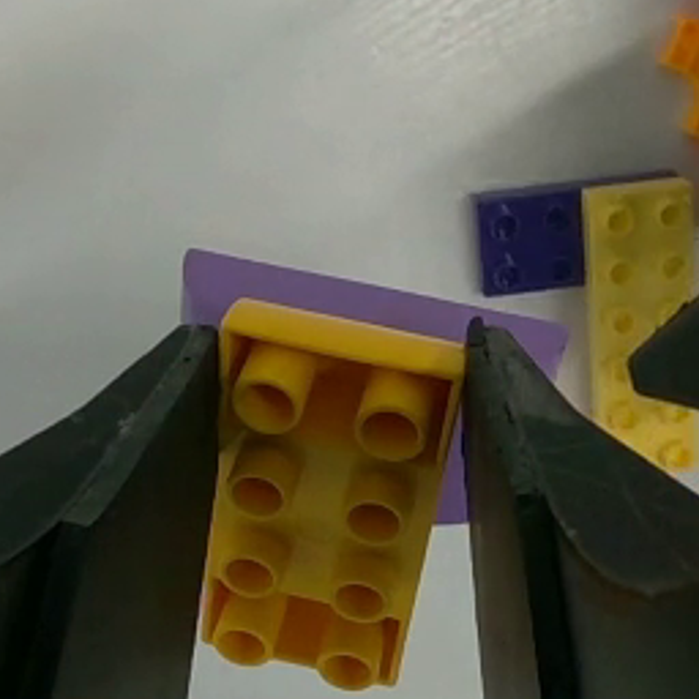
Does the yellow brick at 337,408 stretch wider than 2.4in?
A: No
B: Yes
A
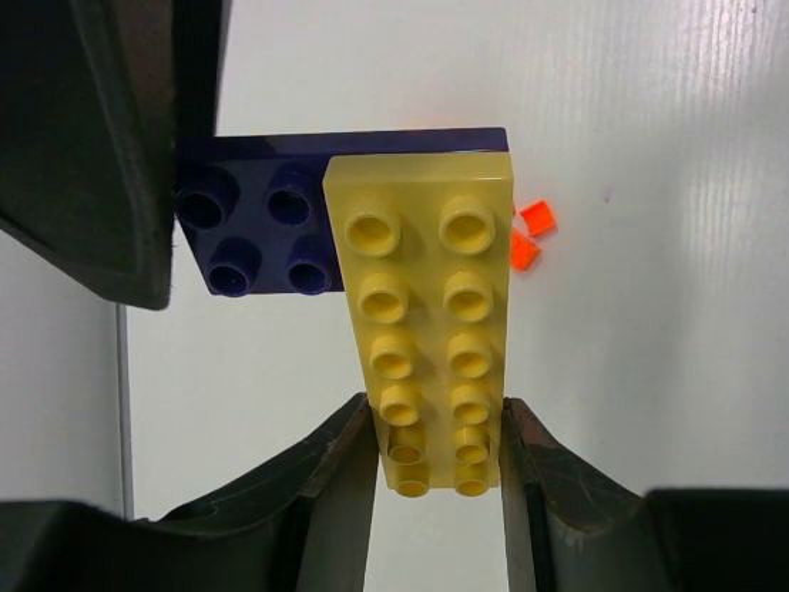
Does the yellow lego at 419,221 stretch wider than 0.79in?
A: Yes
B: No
A
